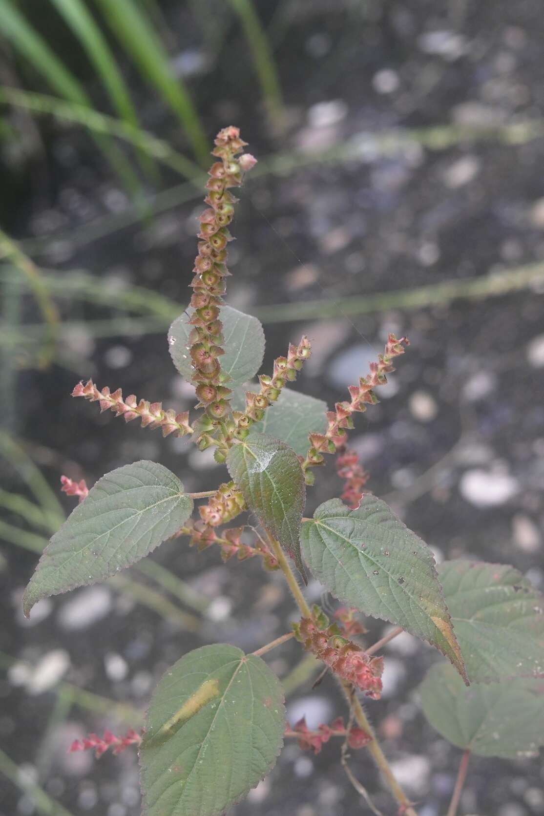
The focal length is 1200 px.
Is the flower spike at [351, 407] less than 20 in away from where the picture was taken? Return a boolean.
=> True
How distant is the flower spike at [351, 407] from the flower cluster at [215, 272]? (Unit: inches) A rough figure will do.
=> Around 2 in
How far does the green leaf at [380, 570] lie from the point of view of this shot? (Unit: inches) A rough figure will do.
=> Around 13 in
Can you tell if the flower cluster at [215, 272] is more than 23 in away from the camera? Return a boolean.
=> False
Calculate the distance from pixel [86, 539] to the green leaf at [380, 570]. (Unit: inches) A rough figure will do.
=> Around 3 in
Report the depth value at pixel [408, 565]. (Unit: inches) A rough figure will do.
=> Around 13 in
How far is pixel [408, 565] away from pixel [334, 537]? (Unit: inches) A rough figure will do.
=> Around 1 in
